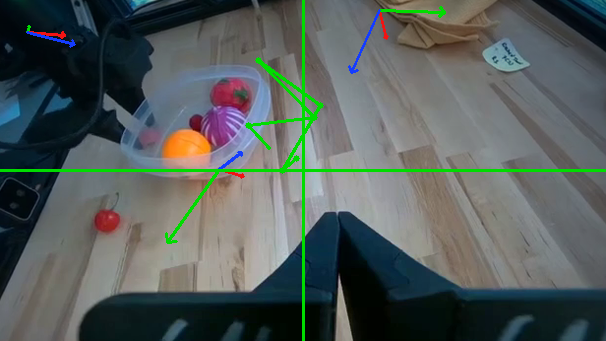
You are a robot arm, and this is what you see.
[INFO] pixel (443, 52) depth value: 43.9 centimetres
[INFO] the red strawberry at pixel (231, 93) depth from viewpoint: 40.1 centimetres
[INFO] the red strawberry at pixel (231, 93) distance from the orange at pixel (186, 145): 9.6 centimetres
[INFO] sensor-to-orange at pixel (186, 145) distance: 34.5 centimetres
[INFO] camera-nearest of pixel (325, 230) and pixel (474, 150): pixel (325, 230)
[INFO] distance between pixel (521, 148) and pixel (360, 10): 37.2 centimetres
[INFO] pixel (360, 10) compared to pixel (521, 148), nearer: pixel (521, 148)
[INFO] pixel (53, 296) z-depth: 32.8 centimetres
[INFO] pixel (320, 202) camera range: 33.0 centimetres
